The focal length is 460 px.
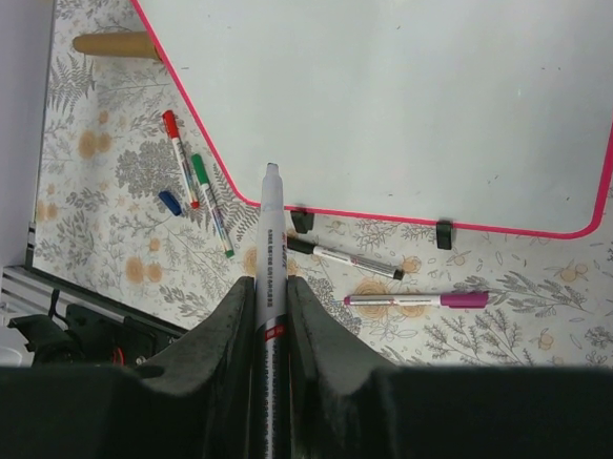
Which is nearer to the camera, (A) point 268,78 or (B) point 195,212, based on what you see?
(A) point 268,78

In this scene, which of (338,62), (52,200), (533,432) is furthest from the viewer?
(52,200)

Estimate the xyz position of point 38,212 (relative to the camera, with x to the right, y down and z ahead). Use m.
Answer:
(-0.469, -0.029, 0.759)

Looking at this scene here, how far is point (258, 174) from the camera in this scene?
0.478 meters

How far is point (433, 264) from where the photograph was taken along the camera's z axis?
1.502ft

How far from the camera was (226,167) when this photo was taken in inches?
19.39

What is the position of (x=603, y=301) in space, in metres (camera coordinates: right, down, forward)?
(0.247, 0.061, 0.395)

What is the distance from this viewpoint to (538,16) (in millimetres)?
267

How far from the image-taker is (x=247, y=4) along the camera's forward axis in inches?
12.92

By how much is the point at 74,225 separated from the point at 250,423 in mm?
712

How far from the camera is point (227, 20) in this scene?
0.346 meters

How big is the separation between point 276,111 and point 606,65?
236mm

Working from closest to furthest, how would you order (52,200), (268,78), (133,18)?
(268,78) → (133,18) → (52,200)

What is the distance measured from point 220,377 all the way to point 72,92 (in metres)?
0.775

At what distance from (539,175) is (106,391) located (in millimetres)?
371

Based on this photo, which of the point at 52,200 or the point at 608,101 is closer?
the point at 608,101

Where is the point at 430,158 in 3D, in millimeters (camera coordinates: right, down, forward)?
(99, -58, 375)

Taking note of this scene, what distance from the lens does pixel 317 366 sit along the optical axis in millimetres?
78

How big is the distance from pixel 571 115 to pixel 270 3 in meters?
0.215

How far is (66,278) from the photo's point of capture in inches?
28.50

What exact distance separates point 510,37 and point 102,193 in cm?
59.5

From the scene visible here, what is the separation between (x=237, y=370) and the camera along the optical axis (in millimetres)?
81
